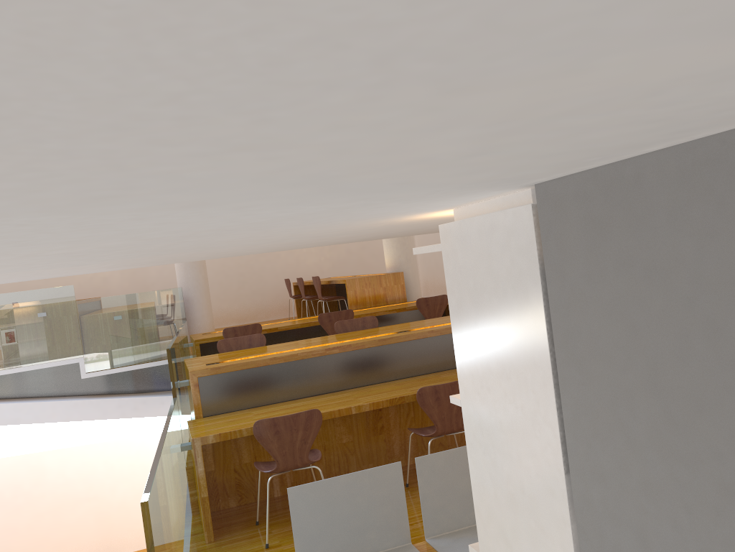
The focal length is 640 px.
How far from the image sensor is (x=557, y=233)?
94cm

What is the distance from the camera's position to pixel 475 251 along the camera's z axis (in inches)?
46.8

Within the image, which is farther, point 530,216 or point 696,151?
point 530,216

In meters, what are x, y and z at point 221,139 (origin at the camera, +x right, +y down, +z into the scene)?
(-0.09, -0.08, 0.39)

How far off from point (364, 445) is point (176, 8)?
4.42 m

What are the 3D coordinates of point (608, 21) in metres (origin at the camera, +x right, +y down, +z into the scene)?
(0.10, -0.11, 0.26)

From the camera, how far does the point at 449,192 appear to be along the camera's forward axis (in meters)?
0.93

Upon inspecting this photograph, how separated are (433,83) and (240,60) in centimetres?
11

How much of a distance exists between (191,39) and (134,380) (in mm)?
7466

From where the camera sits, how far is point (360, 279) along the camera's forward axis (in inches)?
308

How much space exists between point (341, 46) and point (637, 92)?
0.80 feet

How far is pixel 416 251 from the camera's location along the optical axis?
4.76ft

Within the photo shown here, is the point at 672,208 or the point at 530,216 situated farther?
the point at 530,216

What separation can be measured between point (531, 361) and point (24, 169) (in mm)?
842

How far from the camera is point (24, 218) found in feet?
2.07

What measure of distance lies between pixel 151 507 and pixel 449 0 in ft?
7.53

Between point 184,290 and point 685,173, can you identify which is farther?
point 184,290

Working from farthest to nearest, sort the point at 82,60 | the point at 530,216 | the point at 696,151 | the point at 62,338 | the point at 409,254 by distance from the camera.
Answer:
the point at 409,254 > the point at 62,338 > the point at 530,216 > the point at 696,151 > the point at 82,60

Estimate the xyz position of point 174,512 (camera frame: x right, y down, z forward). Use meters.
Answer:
(-0.89, 1.09, 2.94)

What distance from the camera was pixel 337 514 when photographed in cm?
242

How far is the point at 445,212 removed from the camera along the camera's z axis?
54.2 inches

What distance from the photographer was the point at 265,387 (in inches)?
168

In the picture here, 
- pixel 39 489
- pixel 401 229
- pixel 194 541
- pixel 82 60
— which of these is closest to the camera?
pixel 82 60
